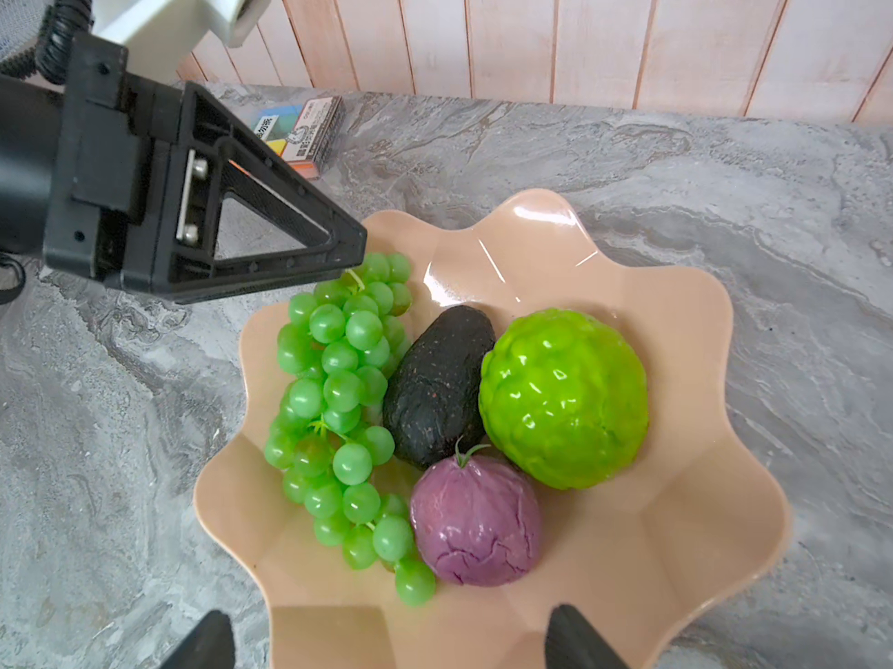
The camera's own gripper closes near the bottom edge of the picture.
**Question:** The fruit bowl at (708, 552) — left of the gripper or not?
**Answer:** nope

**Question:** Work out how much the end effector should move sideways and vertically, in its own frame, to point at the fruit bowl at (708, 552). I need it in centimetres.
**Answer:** 11.6 centimeters right, 4.3 centimeters down.

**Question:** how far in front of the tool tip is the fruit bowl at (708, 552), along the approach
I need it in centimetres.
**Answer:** 6.2 centimeters forward.

